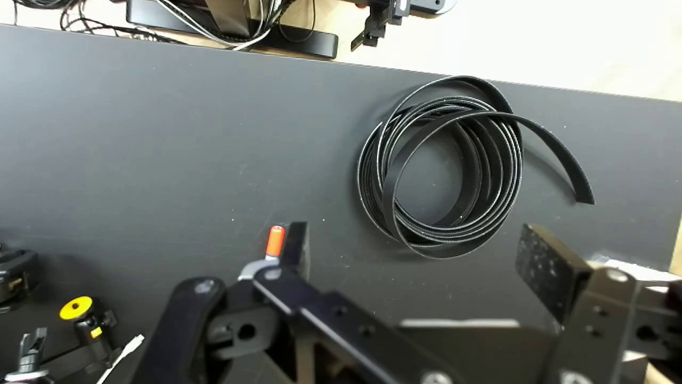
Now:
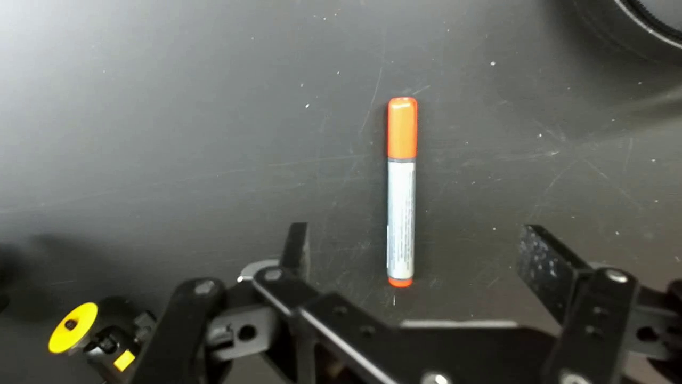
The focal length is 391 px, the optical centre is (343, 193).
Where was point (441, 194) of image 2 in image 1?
hidden
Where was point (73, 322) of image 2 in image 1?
[77, 305]
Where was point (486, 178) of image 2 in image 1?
[313, 272]
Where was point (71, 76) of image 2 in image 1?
[119, 181]
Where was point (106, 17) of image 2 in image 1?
[148, 160]
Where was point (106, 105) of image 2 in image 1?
[131, 197]
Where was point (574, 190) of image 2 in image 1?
[355, 286]
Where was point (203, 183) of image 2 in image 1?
[168, 245]
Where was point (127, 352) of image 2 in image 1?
[98, 328]
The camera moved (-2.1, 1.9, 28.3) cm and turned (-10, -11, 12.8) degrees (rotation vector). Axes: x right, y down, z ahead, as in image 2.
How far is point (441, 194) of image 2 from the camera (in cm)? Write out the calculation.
Same point in image 1: hidden, so can't triangulate
Estimated depth ~ 27.4 cm
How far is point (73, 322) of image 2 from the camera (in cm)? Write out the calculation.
Same point in image 1: (77, 305)
Lens distortion: small
Corrected for the turn = (77, 305) rotated by (10, 11, -12.8) degrees = (202, 268)
Parallax in x = 202 - 73 = 129 px
Pixels from centre = 202 - 343 = -141 px
Depth = (focal length * move right - pixels from centre * move ahead) / parallax = (391 * (-2.1) - (-141) * 28.3) / 129 = (-821.1 - (-3990.3)) / 129 = 3169.2 / 129 = 24.6 cm
